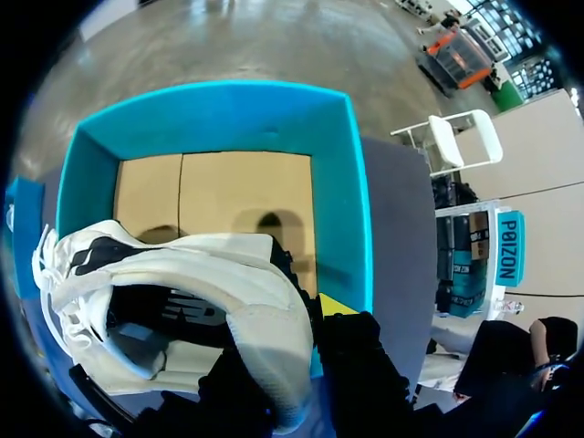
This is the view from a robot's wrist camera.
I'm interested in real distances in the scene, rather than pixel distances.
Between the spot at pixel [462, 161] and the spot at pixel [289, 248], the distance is 1540 millimetres.
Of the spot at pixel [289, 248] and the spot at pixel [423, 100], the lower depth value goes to the spot at pixel [289, 248].
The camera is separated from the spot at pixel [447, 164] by 1109 millimetres.
